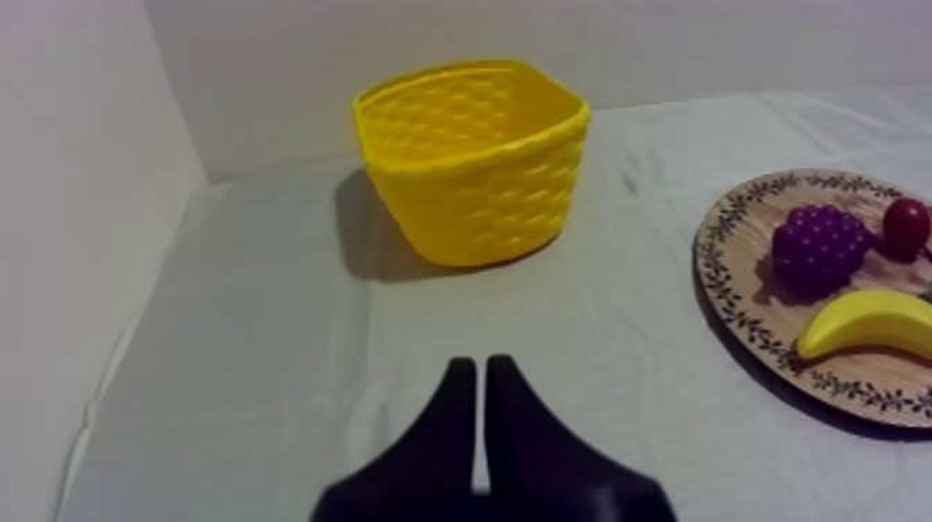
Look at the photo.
**Question:** Let me know whether the basket exceeds 13 centimetres in width.
**Answer:** Yes

**Question:** distance from camera to the basket? (Unit: cm) Answer in a sentence.
**Answer:** In this image, the depth of the basket is roughly 40.8 centimetres.

**Question:** How far does the camera sit from the grapes? (Unit: cm) Answer in a sentence.
**Answer:** Looking through the camera, the grapes is about 33.9 centimetres away.

